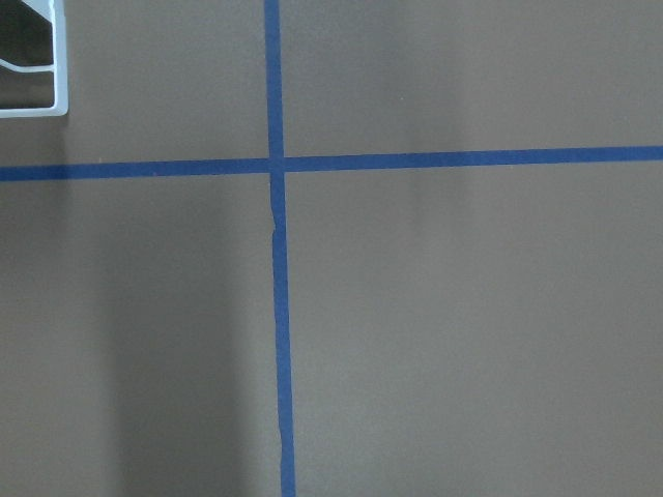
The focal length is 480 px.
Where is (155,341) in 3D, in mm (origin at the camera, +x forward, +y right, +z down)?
(324, -120, 64)

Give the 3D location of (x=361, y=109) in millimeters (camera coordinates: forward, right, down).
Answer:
(323, 19, -93)

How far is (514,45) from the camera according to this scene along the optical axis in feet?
1.06

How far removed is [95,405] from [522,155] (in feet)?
1.10

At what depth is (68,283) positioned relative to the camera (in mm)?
321

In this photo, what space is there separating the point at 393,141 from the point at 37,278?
0.26 m

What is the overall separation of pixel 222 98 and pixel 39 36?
126 mm

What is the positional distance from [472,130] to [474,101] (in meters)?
0.02

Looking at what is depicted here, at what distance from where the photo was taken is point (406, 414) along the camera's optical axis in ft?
1.09

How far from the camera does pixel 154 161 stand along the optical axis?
32.0cm

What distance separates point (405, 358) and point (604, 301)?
0.473 ft

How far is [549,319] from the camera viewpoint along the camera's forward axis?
0.33 metres

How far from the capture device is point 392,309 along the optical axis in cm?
32.8

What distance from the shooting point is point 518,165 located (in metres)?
0.33

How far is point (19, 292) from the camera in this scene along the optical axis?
0.32 m

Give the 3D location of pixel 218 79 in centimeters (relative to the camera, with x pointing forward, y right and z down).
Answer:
(31.9, -7.6, -11.2)

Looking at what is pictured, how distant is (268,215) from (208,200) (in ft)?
0.14

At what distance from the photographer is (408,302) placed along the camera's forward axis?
32.9cm
